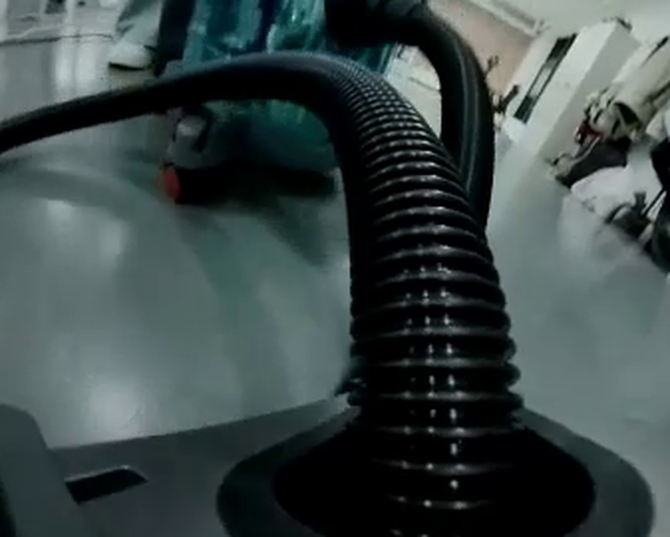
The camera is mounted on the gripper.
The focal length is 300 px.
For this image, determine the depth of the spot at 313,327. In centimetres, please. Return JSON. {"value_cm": 29.9}
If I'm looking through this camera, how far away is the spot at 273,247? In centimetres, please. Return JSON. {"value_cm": 35.5}
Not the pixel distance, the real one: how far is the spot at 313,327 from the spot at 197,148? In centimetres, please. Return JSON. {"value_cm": 24.1}
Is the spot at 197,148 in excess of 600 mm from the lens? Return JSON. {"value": false}
